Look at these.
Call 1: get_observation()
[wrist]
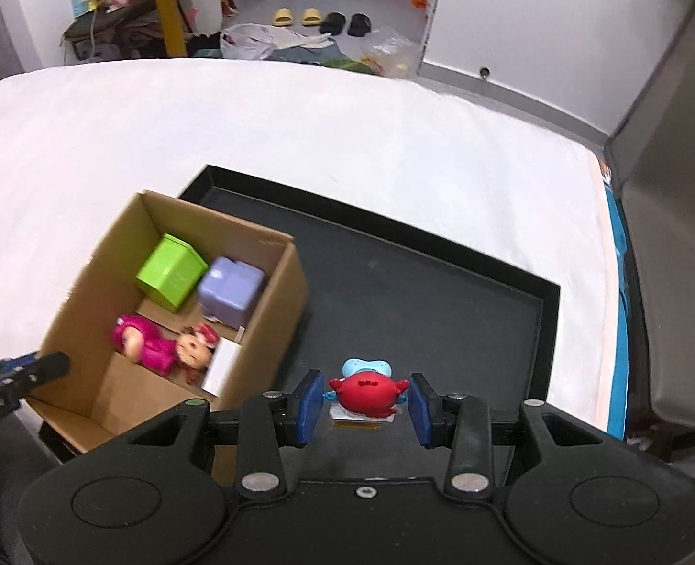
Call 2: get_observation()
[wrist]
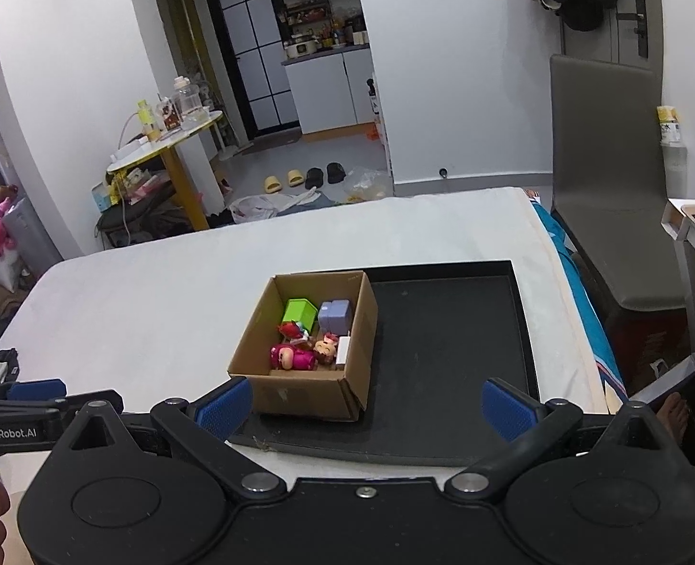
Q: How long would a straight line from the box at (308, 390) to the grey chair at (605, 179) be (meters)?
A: 0.865 meters
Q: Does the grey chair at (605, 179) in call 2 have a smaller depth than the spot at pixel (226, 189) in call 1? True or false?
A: false
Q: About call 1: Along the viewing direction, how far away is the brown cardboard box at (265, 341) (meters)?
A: 0.229 meters
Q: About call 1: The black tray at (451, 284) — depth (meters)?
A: 0.337 meters
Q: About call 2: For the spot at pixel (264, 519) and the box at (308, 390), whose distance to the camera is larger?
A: the box at (308, 390)
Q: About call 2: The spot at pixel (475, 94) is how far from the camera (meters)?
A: 1.368 meters
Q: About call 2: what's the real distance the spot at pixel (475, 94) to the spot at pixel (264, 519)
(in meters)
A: 1.692 meters
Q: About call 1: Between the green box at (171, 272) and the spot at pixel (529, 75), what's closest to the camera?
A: the green box at (171, 272)
